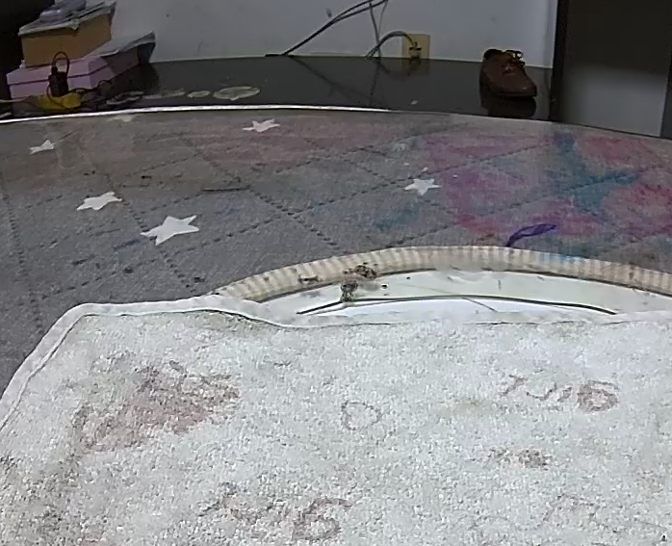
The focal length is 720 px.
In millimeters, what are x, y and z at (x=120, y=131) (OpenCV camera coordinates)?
(-137, -93, 442)

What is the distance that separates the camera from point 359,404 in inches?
7.96

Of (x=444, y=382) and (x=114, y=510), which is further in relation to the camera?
(x=444, y=382)

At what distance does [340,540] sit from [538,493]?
52mm

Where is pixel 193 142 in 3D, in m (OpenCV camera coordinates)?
(-0.082, -0.077, 0.409)

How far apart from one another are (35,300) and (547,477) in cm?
19.6

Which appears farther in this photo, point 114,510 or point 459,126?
point 459,126

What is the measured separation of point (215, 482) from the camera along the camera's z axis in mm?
178

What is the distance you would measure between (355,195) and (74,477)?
191 millimetres

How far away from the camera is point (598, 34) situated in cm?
187.1

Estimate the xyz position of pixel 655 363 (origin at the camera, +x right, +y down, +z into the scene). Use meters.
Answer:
(0.101, 0.027, 0.212)

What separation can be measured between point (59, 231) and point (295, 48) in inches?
79.33

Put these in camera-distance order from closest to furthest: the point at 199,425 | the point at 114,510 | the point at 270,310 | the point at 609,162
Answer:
the point at 114,510, the point at 199,425, the point at 270,310, the point at 609,162

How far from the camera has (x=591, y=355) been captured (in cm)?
21.8

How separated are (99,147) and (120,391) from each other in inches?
9.69

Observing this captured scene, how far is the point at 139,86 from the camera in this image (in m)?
2.016

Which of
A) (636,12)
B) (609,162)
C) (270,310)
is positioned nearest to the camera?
(270,310)

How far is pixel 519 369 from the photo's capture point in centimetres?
21.3

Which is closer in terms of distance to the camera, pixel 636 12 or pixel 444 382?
pixel 444 382

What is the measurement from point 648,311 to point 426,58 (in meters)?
2.007

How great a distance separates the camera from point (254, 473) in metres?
0.181

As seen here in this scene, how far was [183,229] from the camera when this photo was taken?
1.008ft

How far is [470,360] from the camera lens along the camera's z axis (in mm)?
219
